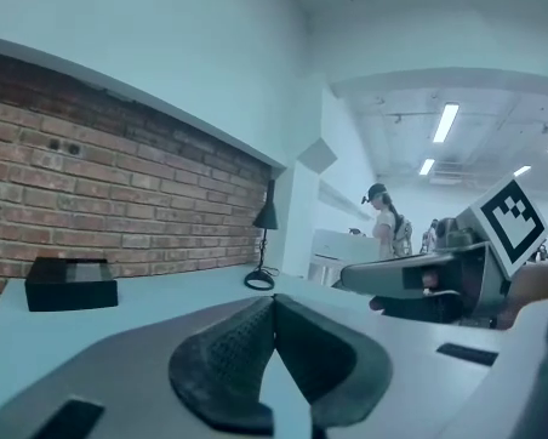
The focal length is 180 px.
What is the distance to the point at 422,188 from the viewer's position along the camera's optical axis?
4338mm

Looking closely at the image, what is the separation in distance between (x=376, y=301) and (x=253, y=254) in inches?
42.46

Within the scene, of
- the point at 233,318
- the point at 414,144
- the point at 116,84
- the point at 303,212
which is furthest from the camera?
the point at 414,144

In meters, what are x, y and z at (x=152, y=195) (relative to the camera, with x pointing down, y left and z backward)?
(-0.089, 0.487, -0.647)

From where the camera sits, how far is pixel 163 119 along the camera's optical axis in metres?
0.621

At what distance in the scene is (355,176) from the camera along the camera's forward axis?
284.0 cm

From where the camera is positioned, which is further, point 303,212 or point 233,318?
point 303,212

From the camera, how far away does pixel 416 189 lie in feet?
14.509

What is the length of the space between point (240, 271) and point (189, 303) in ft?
1.465

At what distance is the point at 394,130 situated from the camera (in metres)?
2.883

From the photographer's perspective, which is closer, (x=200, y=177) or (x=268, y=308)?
(x=268, y=308)

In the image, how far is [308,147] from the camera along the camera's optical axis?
109.2cm

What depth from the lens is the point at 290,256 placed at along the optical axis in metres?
1.211

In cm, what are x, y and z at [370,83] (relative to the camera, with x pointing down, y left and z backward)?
(-97.2, -70.5, -103.2)

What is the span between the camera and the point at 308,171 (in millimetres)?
1294

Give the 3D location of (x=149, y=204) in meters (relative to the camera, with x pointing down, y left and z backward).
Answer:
(-0.054, 0.494, -0.644)

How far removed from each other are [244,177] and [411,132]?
11.769 feet

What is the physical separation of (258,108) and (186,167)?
0.502 meters

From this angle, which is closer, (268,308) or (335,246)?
(268,308)

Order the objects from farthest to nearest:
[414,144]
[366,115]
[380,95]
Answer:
[414,144] > [366,115] > [380,95]

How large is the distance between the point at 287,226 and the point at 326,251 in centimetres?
73.3

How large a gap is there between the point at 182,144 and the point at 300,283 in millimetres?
878

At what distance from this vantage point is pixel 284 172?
1.183 meters
